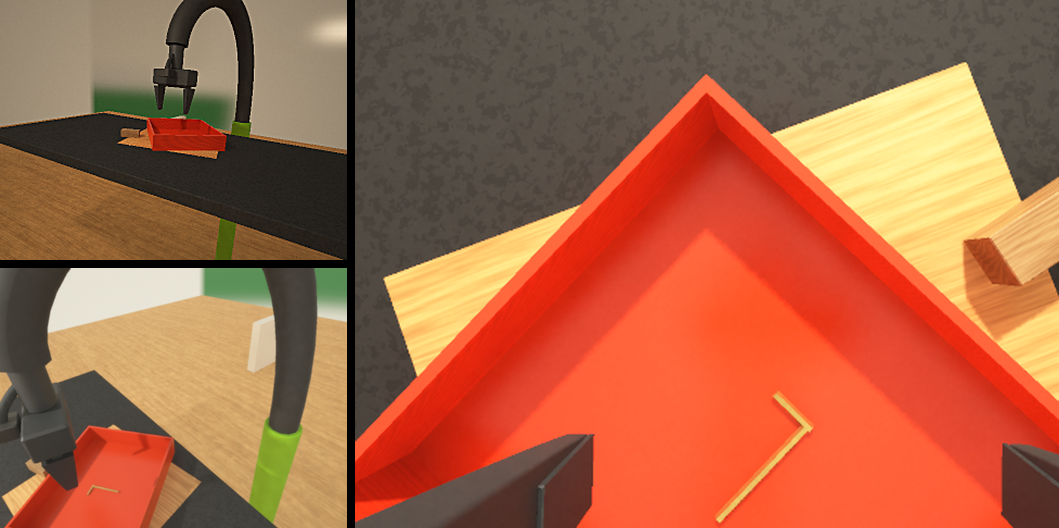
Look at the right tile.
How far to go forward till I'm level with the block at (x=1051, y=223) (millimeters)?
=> Approximately 76 millimeters.
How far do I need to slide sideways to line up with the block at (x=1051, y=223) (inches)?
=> 5 inches right.
